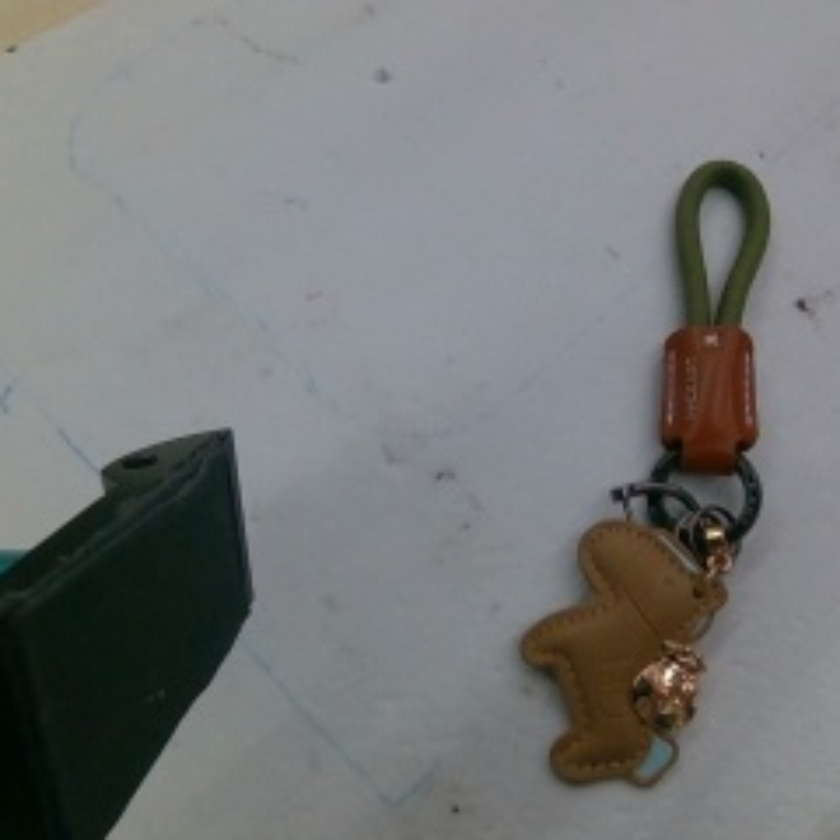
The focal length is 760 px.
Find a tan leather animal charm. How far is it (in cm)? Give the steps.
Location: (617, 652)
Endpoints: (574, 782), (650, 531)
Size in the image = √((650 − 574)² + (782 − 531)²) = 262 px
Actual size ≈ 5.7 cm
Depth = focal length × actual size / size in the image = 760 × 5.7 / 262 = 16.5 cm
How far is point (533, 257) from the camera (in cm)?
22.1
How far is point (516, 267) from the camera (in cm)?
21.9
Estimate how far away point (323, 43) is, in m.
0.26
